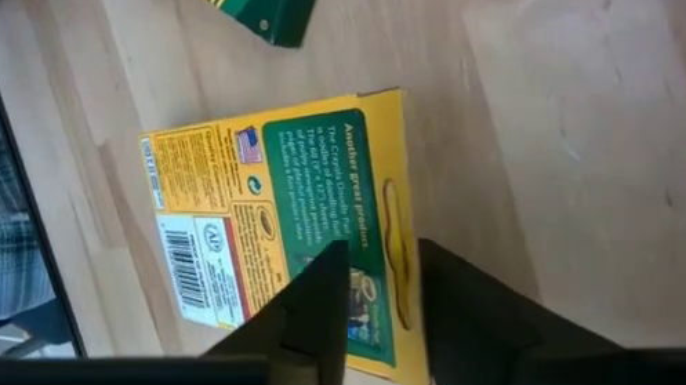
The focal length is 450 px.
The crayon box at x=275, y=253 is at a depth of 0.124 metres.
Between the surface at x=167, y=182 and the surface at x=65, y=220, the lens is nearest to the surface at x=167, y=182.
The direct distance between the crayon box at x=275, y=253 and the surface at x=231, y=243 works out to 0.020 metres.
